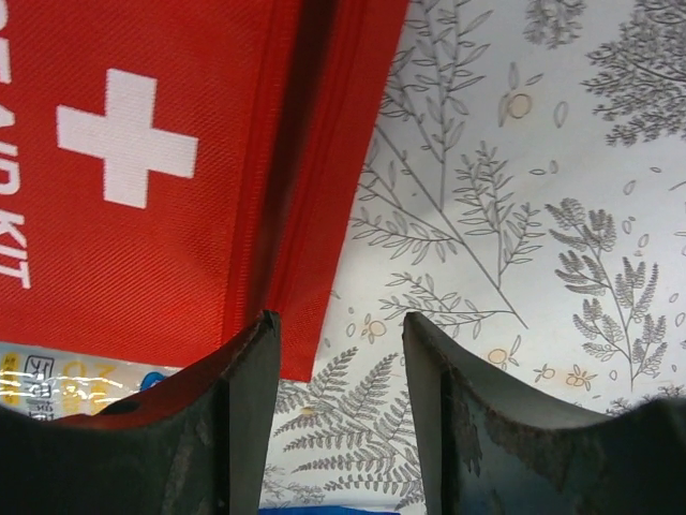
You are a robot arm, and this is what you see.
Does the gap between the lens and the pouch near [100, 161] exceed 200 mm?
Nope.
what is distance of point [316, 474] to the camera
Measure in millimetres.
Roughly 244 mm.
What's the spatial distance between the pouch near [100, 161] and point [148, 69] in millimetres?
Roughly 30 mm.
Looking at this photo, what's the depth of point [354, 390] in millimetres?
Roughly 212 mm.
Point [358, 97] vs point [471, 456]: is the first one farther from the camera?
Yep.
